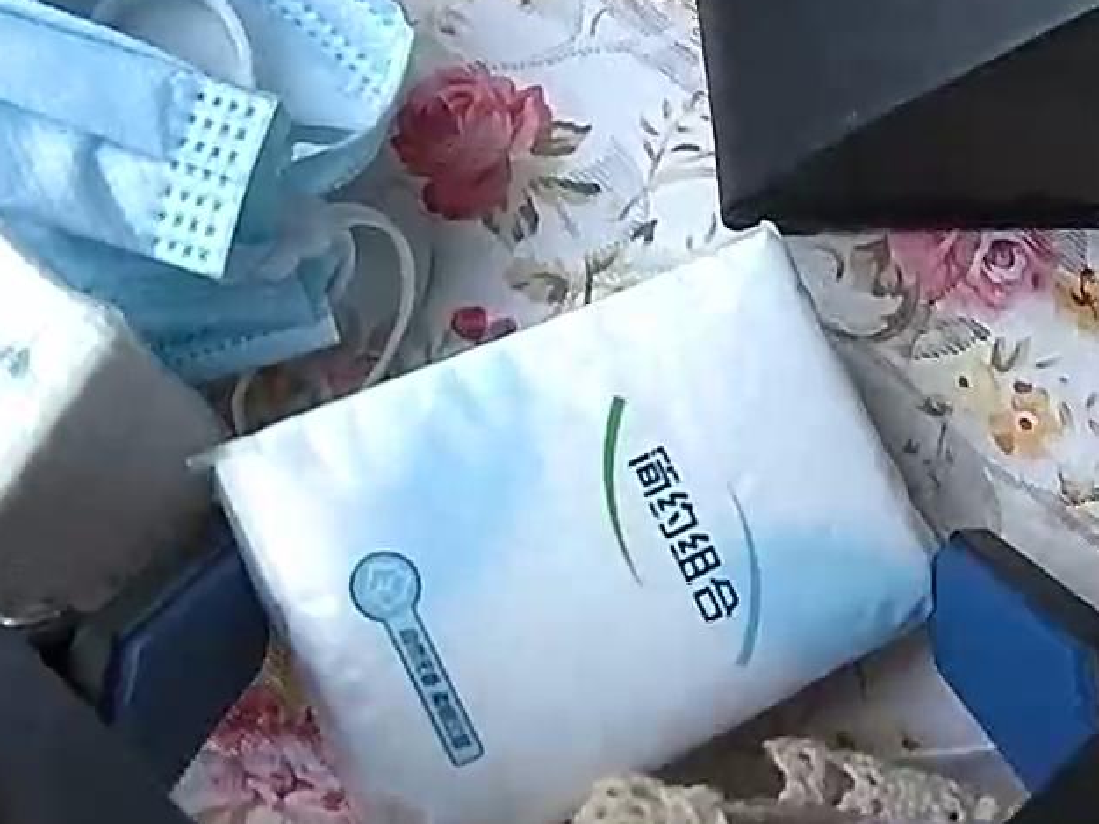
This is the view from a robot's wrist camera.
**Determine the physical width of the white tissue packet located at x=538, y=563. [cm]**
4.7

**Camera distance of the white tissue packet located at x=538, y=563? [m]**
0.129

